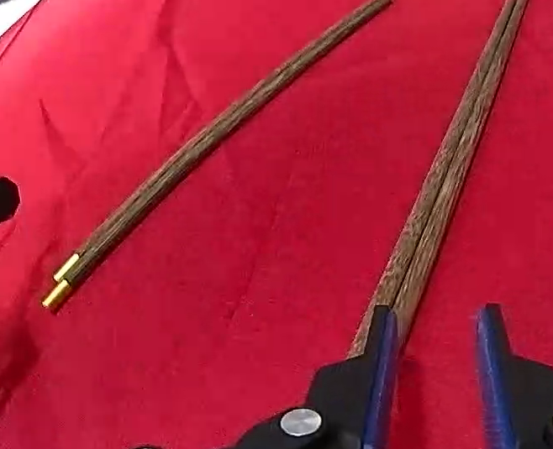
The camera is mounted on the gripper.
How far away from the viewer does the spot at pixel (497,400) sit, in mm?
81 mm
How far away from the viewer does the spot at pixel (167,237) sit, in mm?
220 mm
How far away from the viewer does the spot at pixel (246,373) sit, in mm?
165 mm
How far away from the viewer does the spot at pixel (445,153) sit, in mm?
189 mm
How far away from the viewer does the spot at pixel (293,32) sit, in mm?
301 mm
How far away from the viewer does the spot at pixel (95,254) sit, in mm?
226 mm
